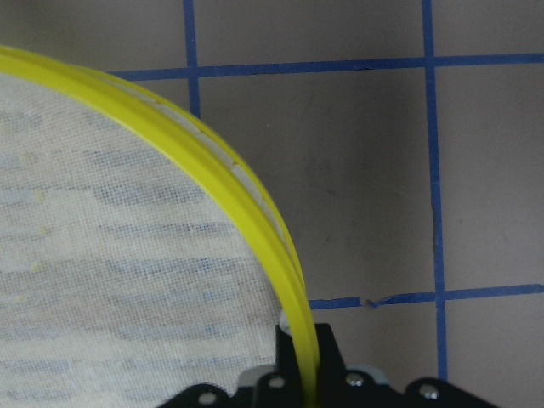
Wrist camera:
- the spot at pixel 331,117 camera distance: 15.4 inches
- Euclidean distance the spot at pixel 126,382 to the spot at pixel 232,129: 10.5 inches
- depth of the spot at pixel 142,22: 14.8 inches
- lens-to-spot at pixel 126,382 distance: 6.4 inches
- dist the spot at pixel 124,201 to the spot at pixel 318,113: 10.8 inches
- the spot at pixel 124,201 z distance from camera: 5.9 inches
